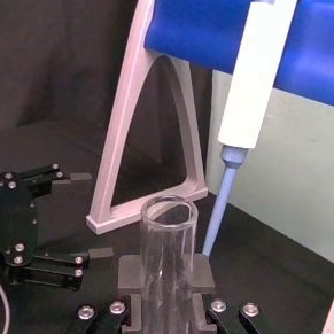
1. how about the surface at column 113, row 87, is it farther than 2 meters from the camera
no
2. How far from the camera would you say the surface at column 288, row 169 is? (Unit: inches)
Around 34.0 inches.
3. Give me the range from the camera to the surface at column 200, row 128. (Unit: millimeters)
About 928 millimeters.
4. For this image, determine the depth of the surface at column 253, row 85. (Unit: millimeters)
It's roughly 318 millimeters from the lens.
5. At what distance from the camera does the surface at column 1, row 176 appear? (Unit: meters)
Close to 0.351 meters.
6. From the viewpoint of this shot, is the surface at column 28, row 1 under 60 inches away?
yes
